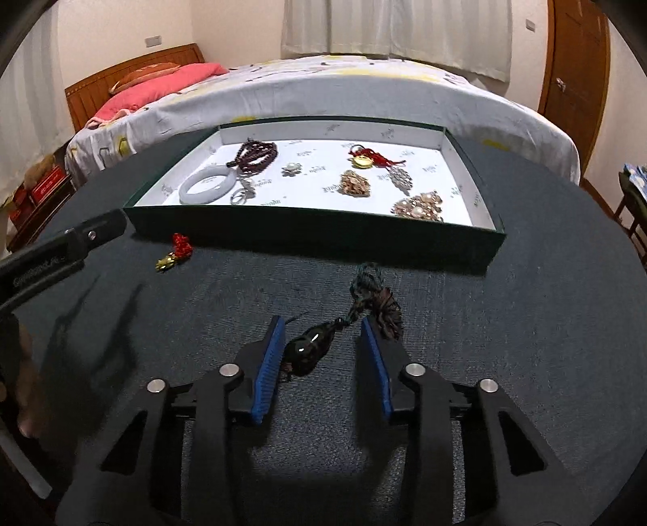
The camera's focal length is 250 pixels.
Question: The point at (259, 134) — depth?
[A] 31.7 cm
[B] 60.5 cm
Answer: A

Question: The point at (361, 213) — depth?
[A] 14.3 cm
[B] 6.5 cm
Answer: A

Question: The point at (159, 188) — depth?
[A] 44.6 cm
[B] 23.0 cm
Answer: B

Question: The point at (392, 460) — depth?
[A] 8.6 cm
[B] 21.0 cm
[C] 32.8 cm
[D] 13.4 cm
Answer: A

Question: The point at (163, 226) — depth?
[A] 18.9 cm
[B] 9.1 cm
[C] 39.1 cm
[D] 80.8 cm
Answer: A

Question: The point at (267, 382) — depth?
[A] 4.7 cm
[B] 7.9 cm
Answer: B

